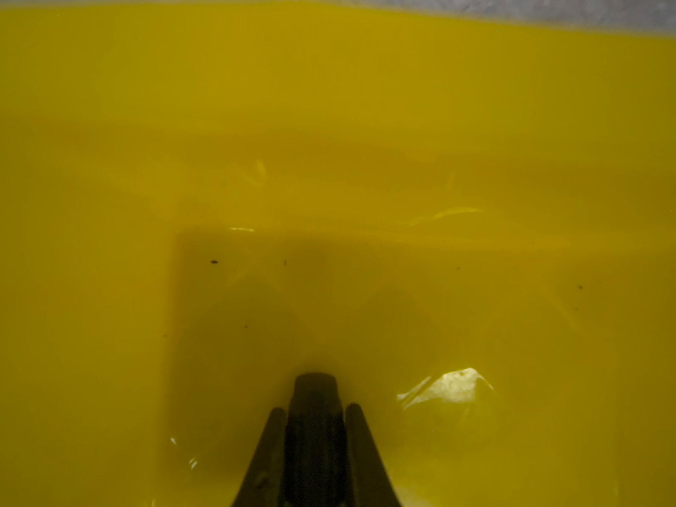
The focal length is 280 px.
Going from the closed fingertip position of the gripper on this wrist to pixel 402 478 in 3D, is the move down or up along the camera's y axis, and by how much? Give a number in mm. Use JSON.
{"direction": "down", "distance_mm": 22}

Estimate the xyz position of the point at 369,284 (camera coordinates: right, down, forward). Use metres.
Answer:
(0.010, 0.010, 0.100)

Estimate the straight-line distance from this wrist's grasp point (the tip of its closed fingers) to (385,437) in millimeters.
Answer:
28

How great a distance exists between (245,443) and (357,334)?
0.052 meters

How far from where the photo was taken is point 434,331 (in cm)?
10.2

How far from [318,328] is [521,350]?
2.75 inches

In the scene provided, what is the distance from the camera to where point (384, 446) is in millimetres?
101

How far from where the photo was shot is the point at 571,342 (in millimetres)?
103

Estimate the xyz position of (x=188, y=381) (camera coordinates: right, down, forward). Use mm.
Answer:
(-52, 41, 93)

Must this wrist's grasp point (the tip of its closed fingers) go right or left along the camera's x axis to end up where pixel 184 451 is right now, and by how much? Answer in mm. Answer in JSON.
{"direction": "left", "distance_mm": 44}

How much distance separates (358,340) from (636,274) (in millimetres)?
88

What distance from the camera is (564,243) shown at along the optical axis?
101 millimetres

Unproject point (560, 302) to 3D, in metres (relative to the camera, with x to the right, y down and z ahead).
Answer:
(0.074, 0.016, 0.103)

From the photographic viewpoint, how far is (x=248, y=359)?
9.5 cm

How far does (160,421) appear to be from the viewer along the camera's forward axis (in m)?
0.090

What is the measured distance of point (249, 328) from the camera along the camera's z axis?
95mm

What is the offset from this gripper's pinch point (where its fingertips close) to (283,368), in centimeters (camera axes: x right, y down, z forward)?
(-1.0, -1.5, 0.3)

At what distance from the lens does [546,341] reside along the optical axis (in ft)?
0.338

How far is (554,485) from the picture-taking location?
103mm

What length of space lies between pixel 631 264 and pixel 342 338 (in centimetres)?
9.3

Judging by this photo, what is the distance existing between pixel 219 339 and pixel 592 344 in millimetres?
126

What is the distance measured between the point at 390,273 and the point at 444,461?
65 millimetres
